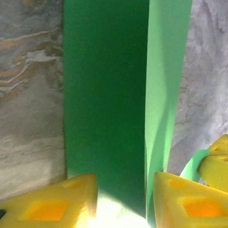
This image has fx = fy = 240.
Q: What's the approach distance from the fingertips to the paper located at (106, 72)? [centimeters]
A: Approx. 0.8cm
